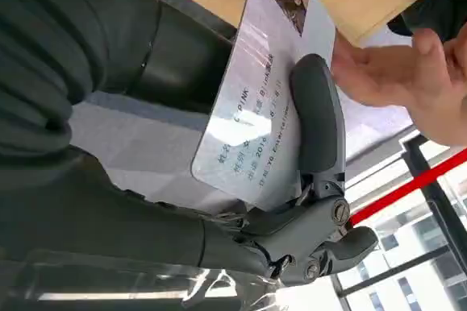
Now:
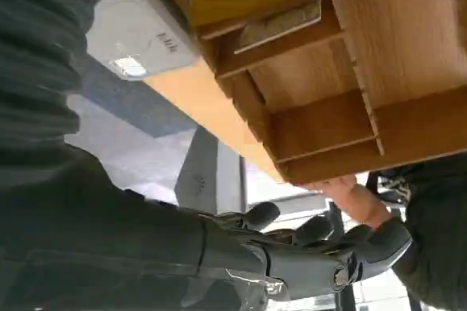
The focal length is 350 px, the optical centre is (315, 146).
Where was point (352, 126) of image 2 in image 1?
out of view
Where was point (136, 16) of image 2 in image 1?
out of view
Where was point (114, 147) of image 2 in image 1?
[180, 160]
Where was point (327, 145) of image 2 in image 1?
out of view
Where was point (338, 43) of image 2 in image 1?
out of view
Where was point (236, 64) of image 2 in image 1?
out of view
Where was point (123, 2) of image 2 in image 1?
out of view
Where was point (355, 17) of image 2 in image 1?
out of view
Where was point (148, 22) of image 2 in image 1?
out of view
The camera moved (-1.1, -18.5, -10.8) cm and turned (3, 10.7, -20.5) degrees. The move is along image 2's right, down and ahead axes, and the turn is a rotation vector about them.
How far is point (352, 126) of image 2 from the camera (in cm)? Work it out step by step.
In image 1: out of view, so can't triangulate
Depth by eye ≈ 31.5 cm
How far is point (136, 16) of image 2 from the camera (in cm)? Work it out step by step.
In image 1: out of view, so can't triangulate
Depth by eye ≈ 26.6 cm
